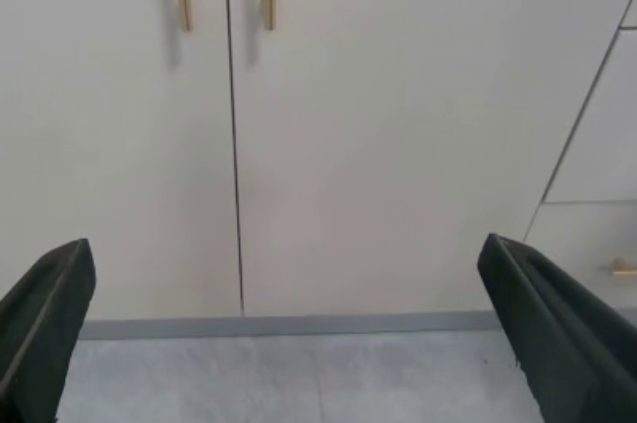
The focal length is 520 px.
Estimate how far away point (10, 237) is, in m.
0.741
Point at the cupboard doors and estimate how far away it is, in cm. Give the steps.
Pixel: (381, 129)
Edge pixels: (238, 151), (559, 151)
Span in the image = 559 - 238 = 321 px
Actual span: about 41.9 cm
Depth = focal length * actual span / span in the image = 520 * 41.9 / 321 = 67.9 cm
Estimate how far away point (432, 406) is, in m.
0.891
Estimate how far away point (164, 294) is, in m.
0.844
